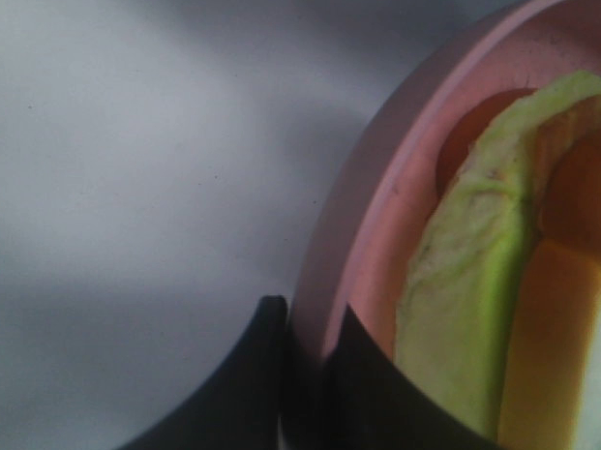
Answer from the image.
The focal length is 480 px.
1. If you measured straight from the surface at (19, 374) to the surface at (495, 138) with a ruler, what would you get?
roughly 8.4in
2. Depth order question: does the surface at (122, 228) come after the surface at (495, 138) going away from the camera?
yes
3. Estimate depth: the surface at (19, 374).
I'd say 8.5in.
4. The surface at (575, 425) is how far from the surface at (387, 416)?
Roughly 2.9in in a straight line.
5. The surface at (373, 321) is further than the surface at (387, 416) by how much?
2.3in more distance.
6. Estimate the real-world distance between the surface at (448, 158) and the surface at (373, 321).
It comes to 1.9in.
